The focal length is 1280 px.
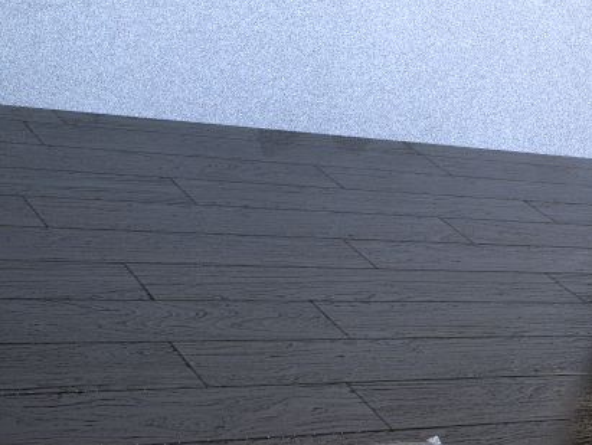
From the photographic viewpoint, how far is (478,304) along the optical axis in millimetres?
2637

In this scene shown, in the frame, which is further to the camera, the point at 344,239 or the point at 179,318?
the point at 344,239

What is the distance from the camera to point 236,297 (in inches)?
92.8

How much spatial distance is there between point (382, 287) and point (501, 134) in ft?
4.59

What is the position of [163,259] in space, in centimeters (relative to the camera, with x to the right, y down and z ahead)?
(-25, 7, 243)

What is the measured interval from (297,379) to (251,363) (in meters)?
0.08

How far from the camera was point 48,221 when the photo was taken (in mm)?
2469

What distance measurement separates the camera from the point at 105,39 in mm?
3119

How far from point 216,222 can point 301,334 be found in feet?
1.63

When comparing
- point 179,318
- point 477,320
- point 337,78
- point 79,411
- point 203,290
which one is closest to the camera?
point 79,411

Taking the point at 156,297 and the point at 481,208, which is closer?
the point at 156,297

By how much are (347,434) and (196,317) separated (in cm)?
40

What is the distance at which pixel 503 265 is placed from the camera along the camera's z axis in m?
2.90

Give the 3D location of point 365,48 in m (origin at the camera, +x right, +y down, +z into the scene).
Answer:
(0.19, -0.46, 3.49)

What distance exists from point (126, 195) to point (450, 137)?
4.42ft

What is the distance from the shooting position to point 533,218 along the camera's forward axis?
130 inches

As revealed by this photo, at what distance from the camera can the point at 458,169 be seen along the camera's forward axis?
11.7 ft

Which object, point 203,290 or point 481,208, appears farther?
point 481,208

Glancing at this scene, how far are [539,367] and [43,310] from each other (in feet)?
3.08

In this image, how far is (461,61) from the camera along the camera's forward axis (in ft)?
12.0

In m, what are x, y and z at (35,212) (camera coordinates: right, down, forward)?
(-0.51, -0.02, 2.50)

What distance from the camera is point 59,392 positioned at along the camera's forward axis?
187 cm

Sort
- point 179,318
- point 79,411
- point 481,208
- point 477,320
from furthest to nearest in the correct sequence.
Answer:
1. point 481,208
2. point 477,320
3. point 179,318
4. point 79,411
